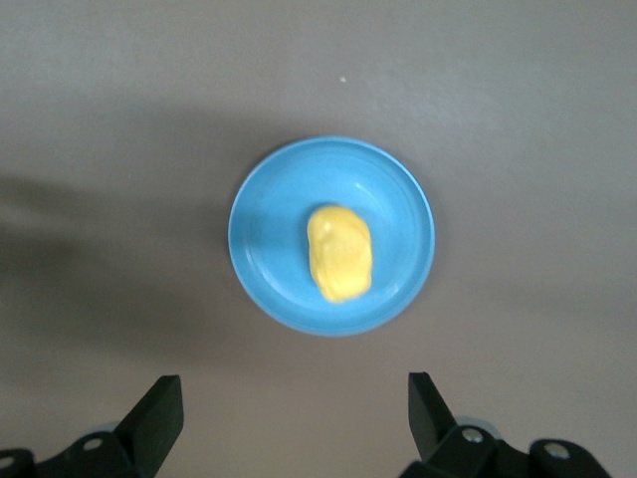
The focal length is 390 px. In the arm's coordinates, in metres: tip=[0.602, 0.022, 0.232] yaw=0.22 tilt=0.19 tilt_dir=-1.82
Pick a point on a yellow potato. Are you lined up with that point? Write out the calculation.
Yellow potato: at (339, 236)
Spot straight below the gripper: (324, 248)
Error right in the image ~ 0.014 m
Error up in the image ~ 0.010 m
Image right, in the arm's axes = (cos(yaw), sin(yaw)) = (cos(0.22), sin(0.22)) = (0.976, 0.218)
Image up, in the arm's axes = (-sin(yaw), cos(yaw)) = (-0.218, 0.976)
Move = error right * image right + error up * image up = 0.014 * (0.976, 0.218) + 0.010 * (-0.218, 0.976) = (0.011, 0.013) m
New position = tip + move = (0.602, 0.022) + (0.011, 0.013) = (0.613, 0.035) m
Length of the move = sqrt(0.011**2 + 0.013**2) = 0.017 m
Lined up (within 0.02 m)? 0.017 < 0.02, so yes
